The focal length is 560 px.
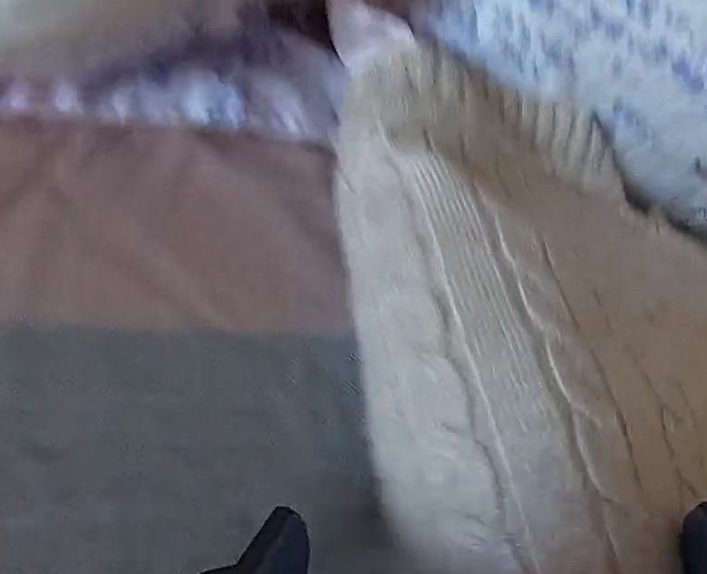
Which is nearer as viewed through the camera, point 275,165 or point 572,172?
point 275,165

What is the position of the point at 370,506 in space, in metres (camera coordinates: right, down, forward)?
(0.003, 0.050, 0.122)

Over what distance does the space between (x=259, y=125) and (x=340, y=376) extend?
0.082m

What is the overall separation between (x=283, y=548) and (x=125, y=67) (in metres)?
0.131

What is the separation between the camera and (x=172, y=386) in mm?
120

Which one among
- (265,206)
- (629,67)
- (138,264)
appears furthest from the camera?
(629,67)

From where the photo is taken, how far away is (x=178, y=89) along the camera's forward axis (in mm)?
158

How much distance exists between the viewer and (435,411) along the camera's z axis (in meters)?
0.119

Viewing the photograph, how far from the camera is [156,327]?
12.5 centimetres

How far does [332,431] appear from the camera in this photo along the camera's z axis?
129 mm

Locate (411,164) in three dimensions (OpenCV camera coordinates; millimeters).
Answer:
(16, -36, 160)

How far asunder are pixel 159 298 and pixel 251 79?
3.07 inches

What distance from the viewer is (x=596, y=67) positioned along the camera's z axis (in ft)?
0.597

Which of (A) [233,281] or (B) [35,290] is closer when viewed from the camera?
(B) [35,290]

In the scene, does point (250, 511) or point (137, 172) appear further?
point (137, 172)

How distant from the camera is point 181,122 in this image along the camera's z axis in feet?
0.523

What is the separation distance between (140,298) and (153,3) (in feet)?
0.247

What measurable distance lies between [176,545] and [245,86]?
0.130m

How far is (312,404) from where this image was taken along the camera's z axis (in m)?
0.131

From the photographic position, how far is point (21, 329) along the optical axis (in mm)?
110

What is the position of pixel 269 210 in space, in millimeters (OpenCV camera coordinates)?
(-24, -21, 155)

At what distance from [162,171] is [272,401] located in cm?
7.0

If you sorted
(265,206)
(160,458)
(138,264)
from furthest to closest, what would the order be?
(265,206)
(138,264)
(160,458)
